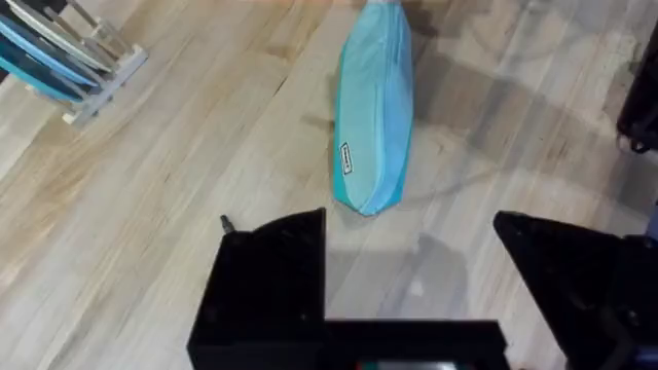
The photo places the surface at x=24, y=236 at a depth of 428 mm.
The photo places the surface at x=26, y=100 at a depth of 471 mm.
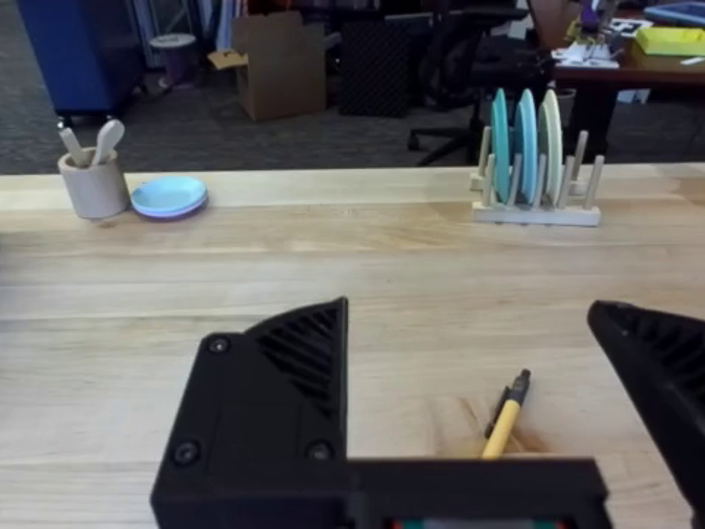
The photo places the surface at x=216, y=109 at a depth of 3338 mm.
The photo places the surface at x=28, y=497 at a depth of 313 mm.
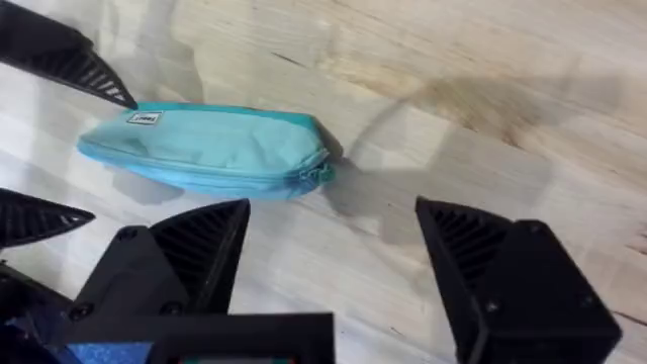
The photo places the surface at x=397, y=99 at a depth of 350 mm.
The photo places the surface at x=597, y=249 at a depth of 334 mm.
